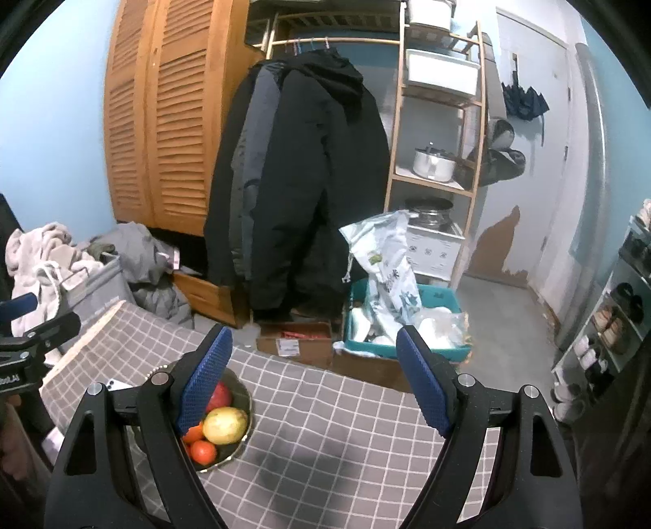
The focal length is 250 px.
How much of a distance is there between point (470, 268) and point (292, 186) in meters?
1.523

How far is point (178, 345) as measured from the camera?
50.0 centimetres

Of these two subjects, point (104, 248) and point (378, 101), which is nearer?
point (104, 248)

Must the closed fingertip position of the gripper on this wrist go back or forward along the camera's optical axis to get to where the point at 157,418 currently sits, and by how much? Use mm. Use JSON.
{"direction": "back", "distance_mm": 78}

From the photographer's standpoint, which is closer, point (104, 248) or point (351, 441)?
point (351, 441)

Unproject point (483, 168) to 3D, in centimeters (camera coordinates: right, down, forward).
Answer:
(57.4, -32.5, 67.2)

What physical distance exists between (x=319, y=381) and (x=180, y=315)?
79.0cm

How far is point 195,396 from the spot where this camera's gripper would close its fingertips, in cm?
7.3

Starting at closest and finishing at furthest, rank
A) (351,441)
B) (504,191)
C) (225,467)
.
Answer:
(225,467), (351,441), (504,191)

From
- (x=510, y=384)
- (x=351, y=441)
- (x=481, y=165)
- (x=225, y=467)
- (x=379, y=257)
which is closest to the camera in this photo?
(x=225, y=467)

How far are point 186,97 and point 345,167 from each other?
1.886 ft

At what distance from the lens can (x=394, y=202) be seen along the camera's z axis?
1.009m

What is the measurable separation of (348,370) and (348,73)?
859 mm

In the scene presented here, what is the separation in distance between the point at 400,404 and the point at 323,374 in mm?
164

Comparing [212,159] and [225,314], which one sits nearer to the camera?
[212,159]

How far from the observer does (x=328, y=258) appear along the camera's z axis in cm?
70.7

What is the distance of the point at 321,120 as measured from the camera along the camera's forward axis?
1.865 ft

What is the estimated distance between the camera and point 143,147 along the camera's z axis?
2.392ft

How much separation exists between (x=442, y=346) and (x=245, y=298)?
773 mm

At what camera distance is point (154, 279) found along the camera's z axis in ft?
2.759

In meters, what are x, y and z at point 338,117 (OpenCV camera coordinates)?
(0.062, -0.384, 0.582)

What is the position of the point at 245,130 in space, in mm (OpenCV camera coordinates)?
(-188, -358, 594)

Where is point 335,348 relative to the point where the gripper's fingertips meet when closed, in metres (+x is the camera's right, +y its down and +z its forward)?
(0.052, 0.183, 0.492)

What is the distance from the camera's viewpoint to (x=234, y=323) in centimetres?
100.1

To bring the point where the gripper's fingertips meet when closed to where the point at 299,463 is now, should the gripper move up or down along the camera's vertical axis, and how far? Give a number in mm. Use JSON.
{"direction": "down", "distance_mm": 281}

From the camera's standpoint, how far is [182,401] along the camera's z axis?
0.063 meters

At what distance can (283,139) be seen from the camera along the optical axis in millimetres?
559
